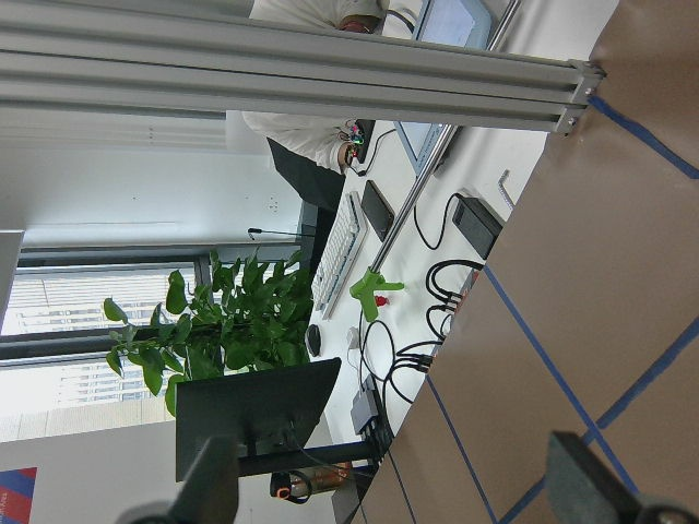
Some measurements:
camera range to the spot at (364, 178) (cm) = 122.7
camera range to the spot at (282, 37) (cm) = 36.6
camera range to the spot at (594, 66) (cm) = 47.3
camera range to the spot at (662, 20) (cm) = 41.3
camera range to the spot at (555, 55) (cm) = 62.8
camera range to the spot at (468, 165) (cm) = 81.2
